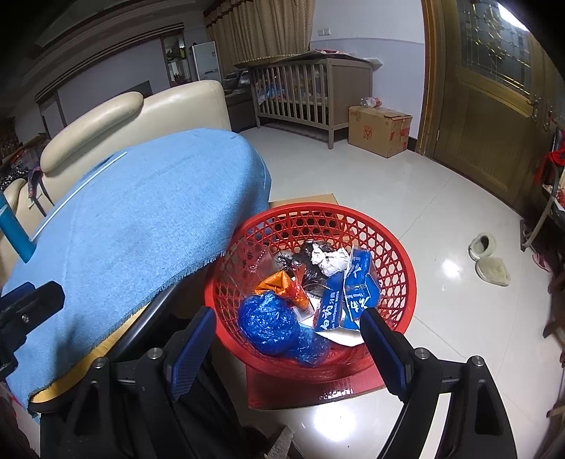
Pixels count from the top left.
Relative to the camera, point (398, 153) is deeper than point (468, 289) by 96cm.
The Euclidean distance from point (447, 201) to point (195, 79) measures 480cm.
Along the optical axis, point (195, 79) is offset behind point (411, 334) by 252cm.
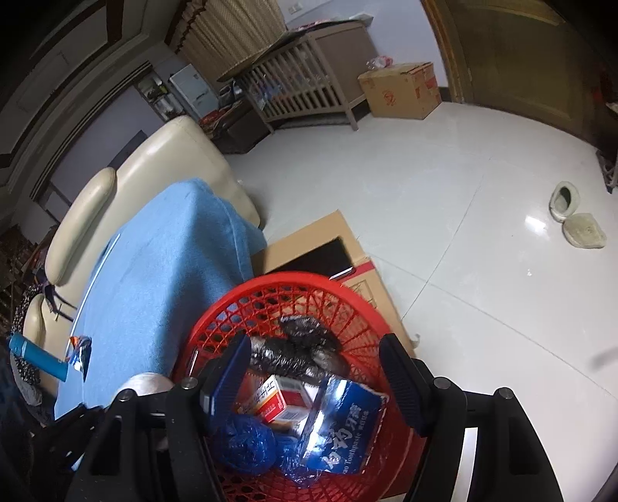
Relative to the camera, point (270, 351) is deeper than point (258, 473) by 9cm.
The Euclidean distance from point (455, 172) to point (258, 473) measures 127cm.
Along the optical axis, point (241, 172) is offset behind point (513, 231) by 143cm.
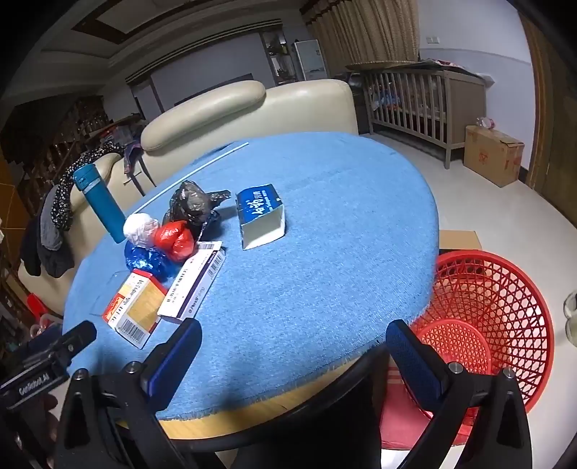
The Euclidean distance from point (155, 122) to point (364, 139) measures 76cm.
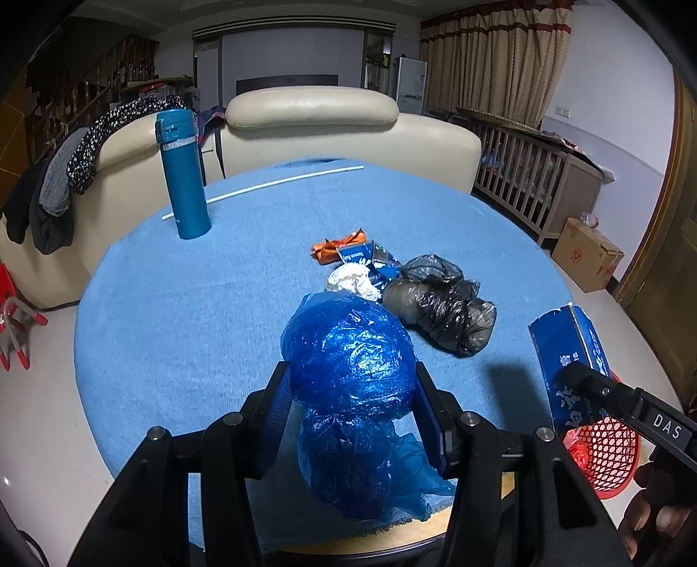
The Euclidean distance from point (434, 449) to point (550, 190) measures 207cm.
